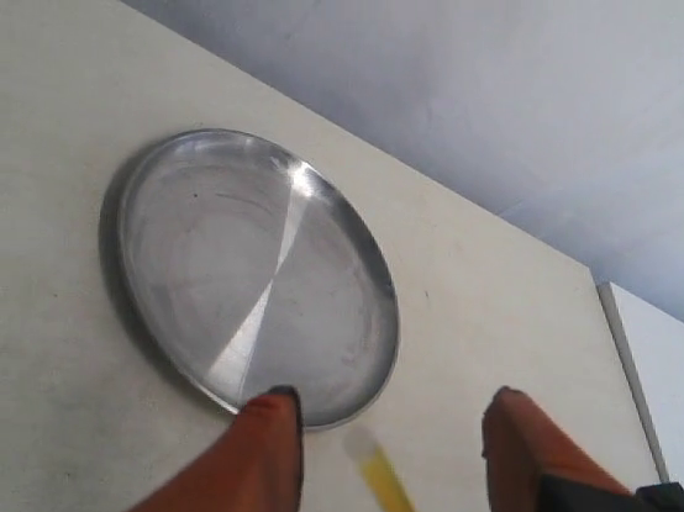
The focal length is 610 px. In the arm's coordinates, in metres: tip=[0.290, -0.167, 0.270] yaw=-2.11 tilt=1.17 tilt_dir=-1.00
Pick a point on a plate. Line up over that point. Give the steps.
Plate: pixel (259, 280)
Going straight down, the gripper lands: left of the image
Gap right in the image ~ 0.128 m
Gap up in the image ~ 0.221 m
Image right, in the arm's axes = (cos(yaw), sin(yaw)) = (cos(-2.11), sin(-2.11)) = (-0.513, -0.858)
Image up, in the arm's axes = (-sin(yaw), cos(yaw)) = (0.858, -0.513)
Move = gap right * image right + gap up * image up = 0.128 * (-0.513, -0.858) + 0.221 * (0.858, -0.513) = (0.124, -0.223) m
New position = tip + move = (0.290, -0.167) + (0.124, -0.223) = (0.414, -0.390) m
Length of the move = sqrt(0.124**2 + (-0.223)**2) = 0.255 m
Lined up before the move (within 0.02 m)? 0.255 >= 0.02, so no
